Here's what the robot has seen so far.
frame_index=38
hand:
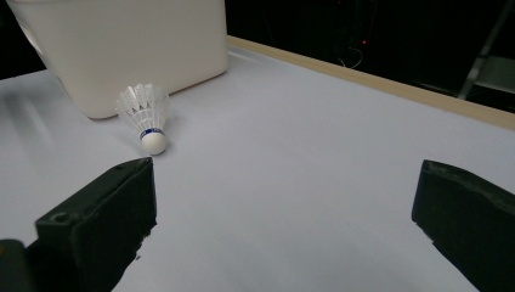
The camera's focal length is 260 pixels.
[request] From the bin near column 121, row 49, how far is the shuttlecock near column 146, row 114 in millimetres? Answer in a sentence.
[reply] A string stretched from the bin near column 121, row 49 to the shuttlecock near column 146, row 114 would measure 96 mm.
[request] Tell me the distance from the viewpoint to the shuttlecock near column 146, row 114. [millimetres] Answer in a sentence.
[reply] The camera sees the shuttlecock near column 146, row 114 at a depth of 301 mm.
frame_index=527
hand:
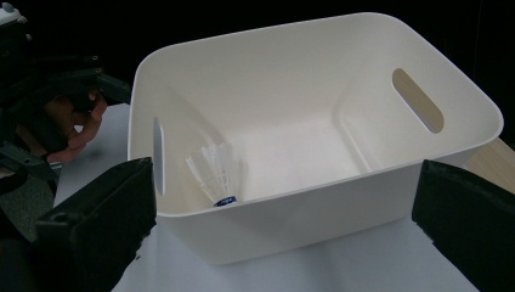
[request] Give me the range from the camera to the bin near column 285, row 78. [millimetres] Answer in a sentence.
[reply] From where the picture was taken, the bin near column 285, row 78 is about 323 mm away.
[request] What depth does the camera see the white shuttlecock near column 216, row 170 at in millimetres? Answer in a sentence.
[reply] Along the camera's viewing axis, the white shuttlecock near column 216, row 170 is 293 mm out.
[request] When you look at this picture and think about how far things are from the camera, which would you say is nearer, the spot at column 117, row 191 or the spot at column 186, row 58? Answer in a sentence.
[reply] Checking the spot at column 117, row 191 against the spot at column 186, row 58, the one with less depth is the spot at column 117, row 191.
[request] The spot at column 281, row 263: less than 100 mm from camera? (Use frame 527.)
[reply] No
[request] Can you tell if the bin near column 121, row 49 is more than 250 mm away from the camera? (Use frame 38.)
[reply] Yes
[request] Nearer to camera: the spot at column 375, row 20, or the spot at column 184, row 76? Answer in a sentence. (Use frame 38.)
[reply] Comparing the spot at column 375, row 20 with the spot at column 184, row 76, the nearer to the camera is the spot at column 184, row 76.
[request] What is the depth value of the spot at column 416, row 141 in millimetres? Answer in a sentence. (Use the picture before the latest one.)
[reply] The range from the camera to the spot at column 416, row 141 is 295 mm.
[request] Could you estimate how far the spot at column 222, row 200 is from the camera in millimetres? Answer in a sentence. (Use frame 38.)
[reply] The distance between the lens and the spot at column 222, row 200 is 244 mm.
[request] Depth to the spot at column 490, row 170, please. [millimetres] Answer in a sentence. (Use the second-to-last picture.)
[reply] Measured from the camera, the spot at column 490, row 170 is 254 mm away.
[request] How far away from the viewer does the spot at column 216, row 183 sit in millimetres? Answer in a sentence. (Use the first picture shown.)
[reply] Looking through the camera, the spot at column 216, row 183 is about 261 mm away.
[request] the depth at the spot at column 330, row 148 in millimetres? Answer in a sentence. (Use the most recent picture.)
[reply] Along the camera's viewing axis, the spot at column 330, row 148 is 356 mm out.
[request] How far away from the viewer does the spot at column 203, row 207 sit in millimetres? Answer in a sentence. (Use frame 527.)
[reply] From where the picture was taken, the spot at column 203, row 207 is about 295 mm away.
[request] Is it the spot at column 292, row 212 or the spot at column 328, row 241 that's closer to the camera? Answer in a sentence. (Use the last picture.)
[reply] Comparing how far the spot at column 292, row 212 and the spot at column 328, row 241 are from the camera, the nearer is the spot at column 292, row 212.
